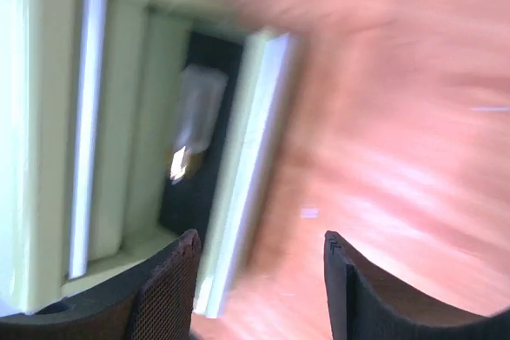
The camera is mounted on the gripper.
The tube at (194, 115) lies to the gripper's left.
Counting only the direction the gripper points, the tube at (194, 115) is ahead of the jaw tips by 21 centimetres.
